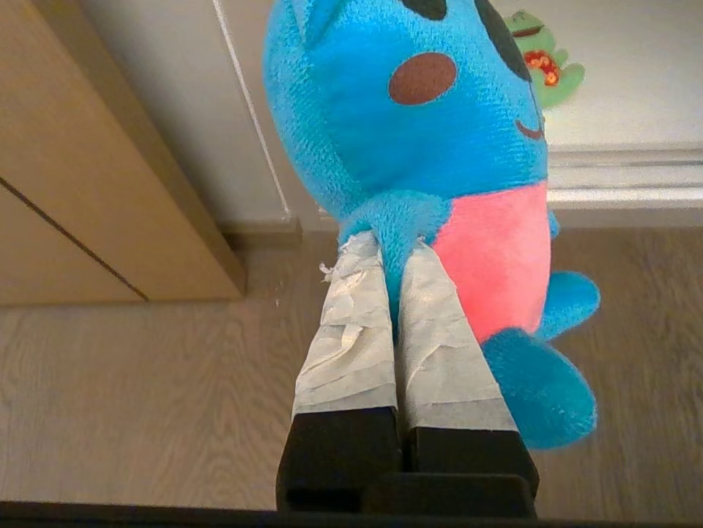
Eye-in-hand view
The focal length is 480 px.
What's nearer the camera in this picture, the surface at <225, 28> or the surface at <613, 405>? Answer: the surface at <225, 28>
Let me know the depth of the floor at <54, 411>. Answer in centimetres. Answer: 68.2 centimetres
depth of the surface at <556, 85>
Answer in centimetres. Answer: 74.0 centimetres
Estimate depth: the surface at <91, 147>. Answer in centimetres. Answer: 40.4 centimetres
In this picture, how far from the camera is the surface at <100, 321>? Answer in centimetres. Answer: 73.5 centimetres
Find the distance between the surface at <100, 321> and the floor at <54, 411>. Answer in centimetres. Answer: 14.4 centimetres
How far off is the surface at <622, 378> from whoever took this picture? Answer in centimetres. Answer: 67.1 centimetres
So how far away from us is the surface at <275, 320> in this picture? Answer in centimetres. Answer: 72.7 centimetres
